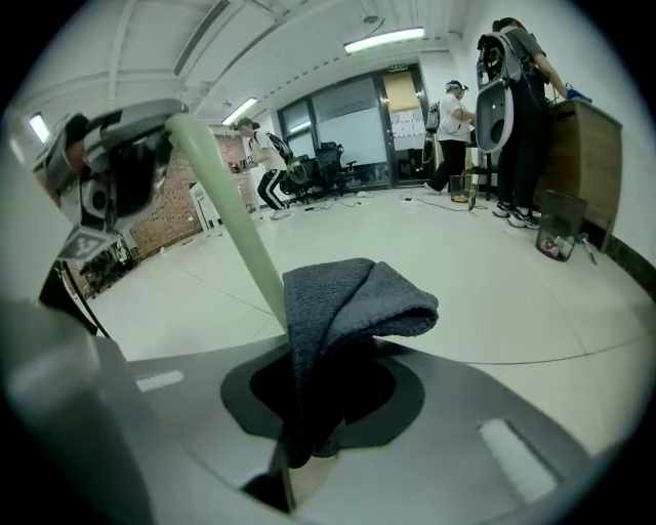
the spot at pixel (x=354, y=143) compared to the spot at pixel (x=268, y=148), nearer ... The spot at pixel (x=268, y=148)
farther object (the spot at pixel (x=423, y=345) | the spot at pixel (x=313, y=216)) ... The spot at pixel (x=313, y=216)
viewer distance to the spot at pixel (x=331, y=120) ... 2.8 m
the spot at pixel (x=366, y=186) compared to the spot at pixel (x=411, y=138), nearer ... The spot at pixel (x=411, y=138)
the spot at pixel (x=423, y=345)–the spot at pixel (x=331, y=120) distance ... 4.1 m
